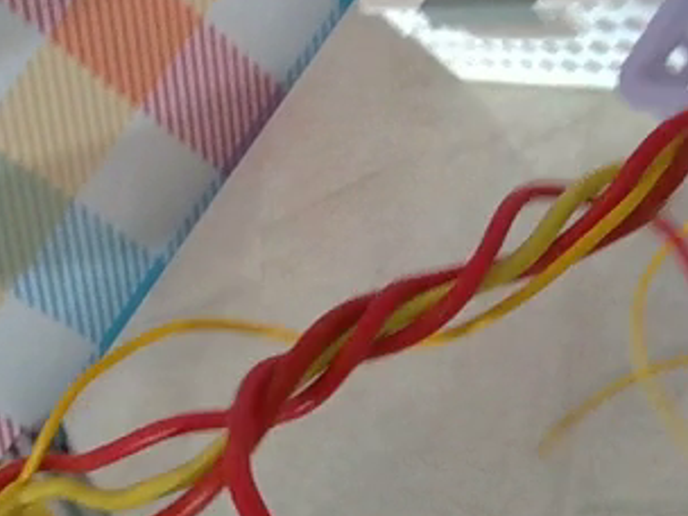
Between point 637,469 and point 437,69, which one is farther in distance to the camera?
point 437,69

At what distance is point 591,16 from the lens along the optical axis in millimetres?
373

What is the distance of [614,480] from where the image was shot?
12.97 inches

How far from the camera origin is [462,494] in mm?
371

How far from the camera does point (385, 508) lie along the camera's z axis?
0.395 metres

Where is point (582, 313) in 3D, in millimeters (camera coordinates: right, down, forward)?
(99, 23, 381)

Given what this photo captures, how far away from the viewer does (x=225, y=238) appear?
63.4 cm

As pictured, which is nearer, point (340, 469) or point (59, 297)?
point (340, 469)

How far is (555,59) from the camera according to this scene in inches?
17.16

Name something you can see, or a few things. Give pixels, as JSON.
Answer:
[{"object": "twist", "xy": [467, 297]}]

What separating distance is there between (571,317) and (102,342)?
0.446m

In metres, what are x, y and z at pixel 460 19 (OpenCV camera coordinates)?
(0.054, -0.111, 0.422)

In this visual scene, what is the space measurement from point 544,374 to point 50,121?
1.428 ft

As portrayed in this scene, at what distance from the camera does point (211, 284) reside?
24.10 inches

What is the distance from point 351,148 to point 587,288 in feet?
0.763

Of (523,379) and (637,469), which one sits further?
(523,379)

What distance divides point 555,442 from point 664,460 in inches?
1.78

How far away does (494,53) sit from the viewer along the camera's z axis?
46.5 centimetres
